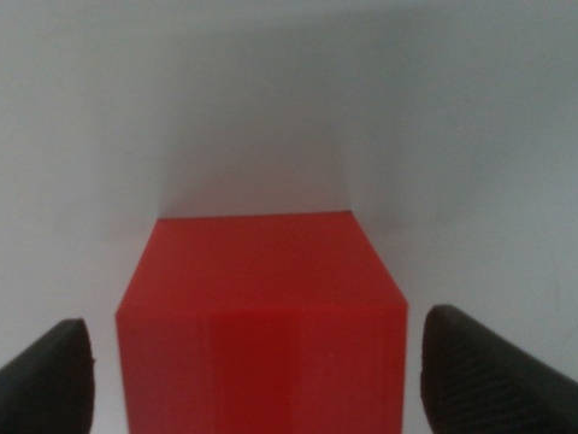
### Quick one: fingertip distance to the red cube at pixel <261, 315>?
30 millimeters

